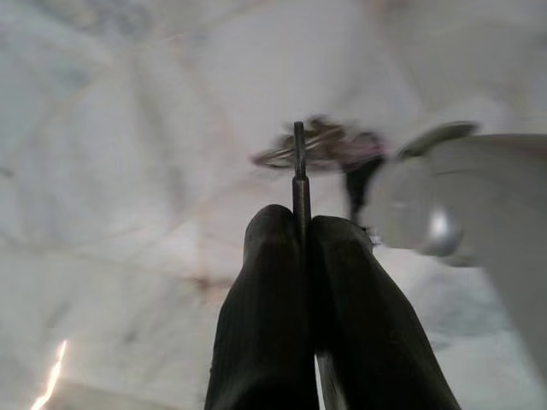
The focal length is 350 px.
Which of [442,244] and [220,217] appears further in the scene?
[220,217]

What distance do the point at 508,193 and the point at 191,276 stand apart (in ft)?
1.81

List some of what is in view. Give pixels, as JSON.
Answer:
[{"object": "keys", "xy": [313, 147]}]

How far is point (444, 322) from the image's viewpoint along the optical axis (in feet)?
1.98

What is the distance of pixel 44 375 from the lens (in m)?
0.79

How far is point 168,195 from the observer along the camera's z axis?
2.007ft

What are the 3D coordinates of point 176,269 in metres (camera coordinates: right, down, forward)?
(-0.180, 0.117, 0.635)

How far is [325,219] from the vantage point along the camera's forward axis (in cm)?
8.9

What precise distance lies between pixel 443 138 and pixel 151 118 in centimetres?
49.0

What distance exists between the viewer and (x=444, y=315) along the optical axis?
601 millimetres

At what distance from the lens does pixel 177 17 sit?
21.99 inches

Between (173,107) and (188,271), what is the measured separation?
0.953 ft

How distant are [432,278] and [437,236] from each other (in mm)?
419

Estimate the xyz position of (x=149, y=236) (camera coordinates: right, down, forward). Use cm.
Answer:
(-22.8, 5.5, 63.0)

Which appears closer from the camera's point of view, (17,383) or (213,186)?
(213,186)

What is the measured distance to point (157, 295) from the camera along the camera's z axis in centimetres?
65.3

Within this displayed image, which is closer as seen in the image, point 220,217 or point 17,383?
point 220,217

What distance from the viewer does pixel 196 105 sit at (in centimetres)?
58.0
